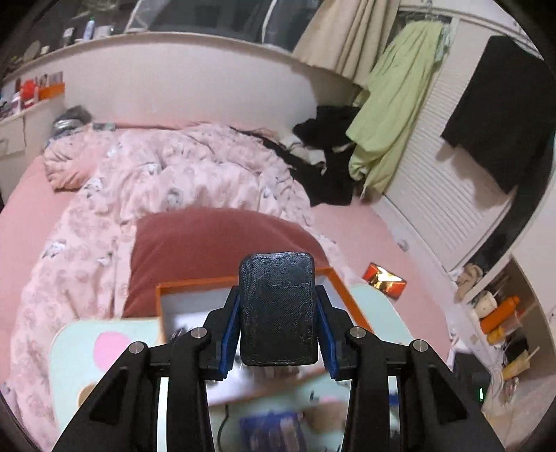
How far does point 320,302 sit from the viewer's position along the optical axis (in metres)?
0.100

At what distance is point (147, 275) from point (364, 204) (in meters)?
1.088

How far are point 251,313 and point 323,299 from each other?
0.036 meters

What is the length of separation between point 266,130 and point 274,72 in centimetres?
37.5

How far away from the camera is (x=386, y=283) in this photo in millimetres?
637

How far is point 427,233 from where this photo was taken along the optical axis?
32.51 inches

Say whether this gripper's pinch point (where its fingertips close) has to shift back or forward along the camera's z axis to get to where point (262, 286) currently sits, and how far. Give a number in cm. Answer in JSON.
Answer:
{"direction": "back", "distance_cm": 2.7}

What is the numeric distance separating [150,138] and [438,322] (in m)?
1.365

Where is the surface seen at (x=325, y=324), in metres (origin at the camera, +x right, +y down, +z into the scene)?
(0.020, 0.038, 0.083)

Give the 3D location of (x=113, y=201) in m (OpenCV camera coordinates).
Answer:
(-0.438, -0.087, 0.443)

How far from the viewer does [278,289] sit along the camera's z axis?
0.335 ft

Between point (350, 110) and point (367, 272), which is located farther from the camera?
point (350, 110)

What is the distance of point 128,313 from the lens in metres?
0.208

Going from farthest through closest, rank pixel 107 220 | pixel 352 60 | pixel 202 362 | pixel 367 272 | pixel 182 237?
pixel 352 60, pixel 367 272, pixel 107 220, pixel 182 237, pixel 202 362

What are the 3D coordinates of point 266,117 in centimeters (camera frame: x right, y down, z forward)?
(-6.4, -70.4, 115.3)

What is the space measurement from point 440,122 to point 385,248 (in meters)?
0.699

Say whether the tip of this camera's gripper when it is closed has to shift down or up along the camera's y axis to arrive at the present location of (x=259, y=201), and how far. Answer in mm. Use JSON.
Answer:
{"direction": "up", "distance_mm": 118}

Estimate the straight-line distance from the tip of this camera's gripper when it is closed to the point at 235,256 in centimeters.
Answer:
16.7

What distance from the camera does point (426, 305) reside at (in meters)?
0.668

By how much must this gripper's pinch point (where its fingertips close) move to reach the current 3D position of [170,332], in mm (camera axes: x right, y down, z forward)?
(-129, 83, 85)

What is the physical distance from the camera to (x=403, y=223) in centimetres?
95.3

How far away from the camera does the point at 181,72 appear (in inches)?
31.25

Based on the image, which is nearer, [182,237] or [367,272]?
[182,237]

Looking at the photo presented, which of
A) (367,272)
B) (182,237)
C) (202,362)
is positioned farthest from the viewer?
(367,272)

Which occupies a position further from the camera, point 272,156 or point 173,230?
point 272,156

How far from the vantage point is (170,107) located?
0.913m

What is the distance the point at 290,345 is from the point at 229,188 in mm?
451
